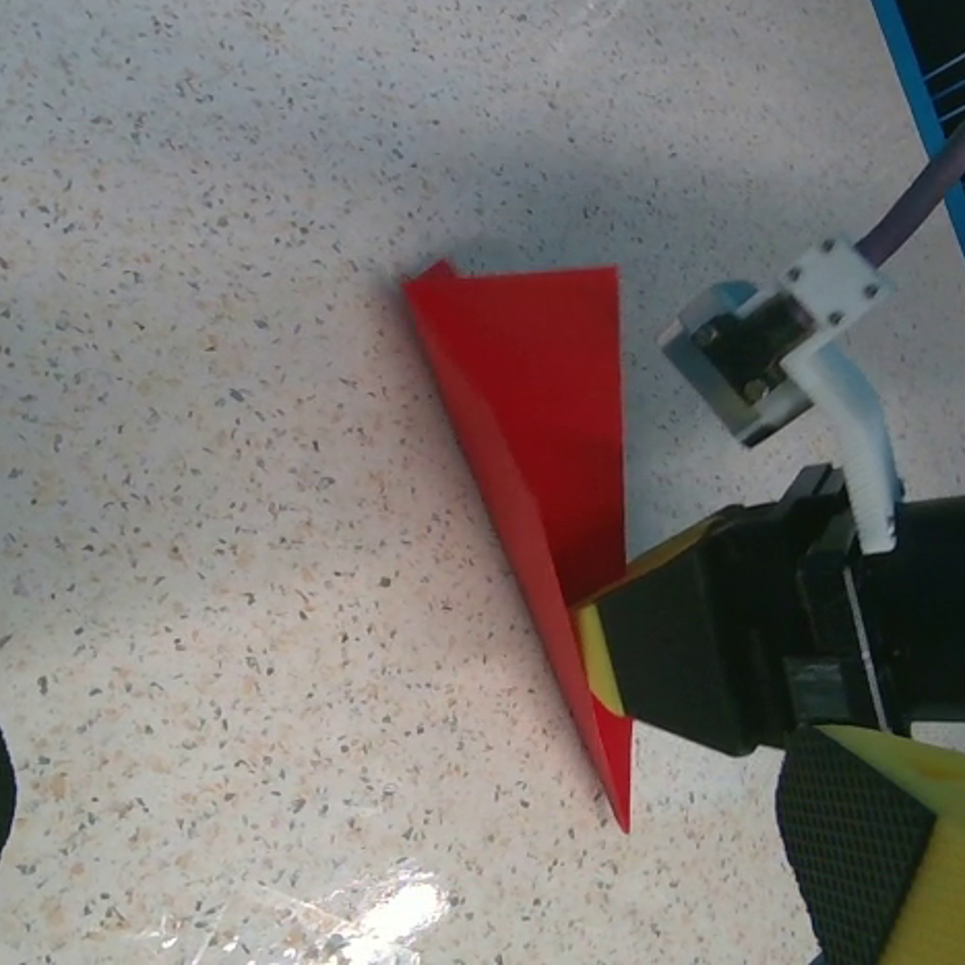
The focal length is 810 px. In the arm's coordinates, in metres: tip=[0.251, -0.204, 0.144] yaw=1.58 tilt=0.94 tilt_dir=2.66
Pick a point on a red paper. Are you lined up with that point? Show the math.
Red paper: pixel (521, 350)
Where the gripper would land, going straight down: (105, 741)
Error right in the picture ≈ 0.126 m
Error up in the picture ≈ 0.134 m
Picture right, in the arm's axes = (cos(yaw), sin(yaw)) = (cos(1.58), sin(1.58)) = (-0.009, 1.000)
Picture up, in the arm's axes = (-sin(yaw), cos(yaw)) = (-1.000, -0.009)
Move = error right · picture right + error up · picture up = 0.126 · (-0.009, 1.000) + 0.134 · (-1.000, -0.009) = (-0.135, 0.125) m
Goal = tip + move = (0.251, -0.204) + (-0.135, 0.125) = (0.116, -0.079) m
Length of the move = √((-0.135)² + 0.125²) = 0.184 m
Lined up (within 0.02 m)? 0.184 ≥ 0.02, so no
